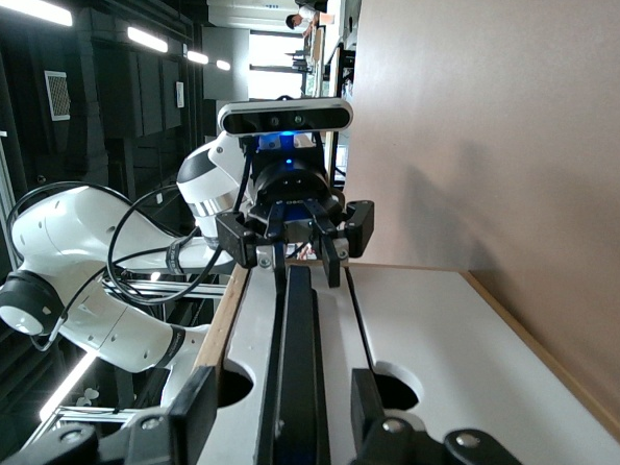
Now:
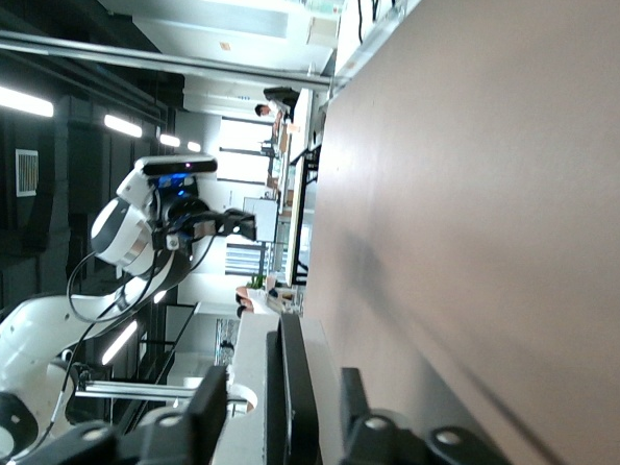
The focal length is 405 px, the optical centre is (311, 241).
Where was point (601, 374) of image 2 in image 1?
out of view
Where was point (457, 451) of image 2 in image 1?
on the gripper
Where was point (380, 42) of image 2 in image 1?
out of view
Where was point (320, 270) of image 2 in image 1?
[361, 149]
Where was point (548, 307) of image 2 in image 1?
out of view
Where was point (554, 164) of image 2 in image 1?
out of view
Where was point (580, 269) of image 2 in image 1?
out of view
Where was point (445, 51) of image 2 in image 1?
out of view
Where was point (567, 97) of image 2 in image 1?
out of view
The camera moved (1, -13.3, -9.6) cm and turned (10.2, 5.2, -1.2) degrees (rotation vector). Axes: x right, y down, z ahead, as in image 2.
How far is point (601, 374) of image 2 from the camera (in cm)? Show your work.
Same point in image 1: out of view, so can't triangulate
Estimated depth ≈ 19.8 cm
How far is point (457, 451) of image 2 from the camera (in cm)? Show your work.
Same point in image 1: it moves with the camera, so can't triangulate
Estimated depth ≈ 10.1 cm
